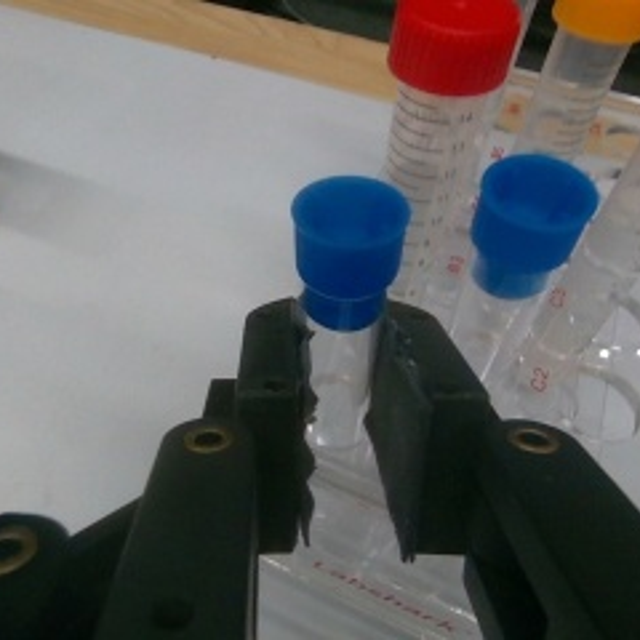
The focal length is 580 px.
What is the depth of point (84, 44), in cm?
33.6
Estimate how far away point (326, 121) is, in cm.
29.3
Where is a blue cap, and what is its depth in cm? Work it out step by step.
Pixel: (348, 206)
Endpoints: (350, 177), (350, 329)
Size in pixels = 329 - 177 = 152 px
True size ≈ 2.0 cm
Depth = focal length · true size / size in pixels = 580 · 2.0 / 152 = 7.6 cm
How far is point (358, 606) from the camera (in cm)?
15.2
